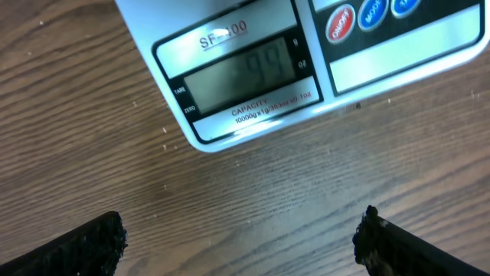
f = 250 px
Find the gripper displacement, left-right and up-down in the camera view, that aligns it with the display. Give it in millimetres. Answer: 6 millimetres to the right, 49 millimetres up
I need the approach-axis distance from the fingertips to the display. Give it in millimetres. Answer: approximately 50 millimetres
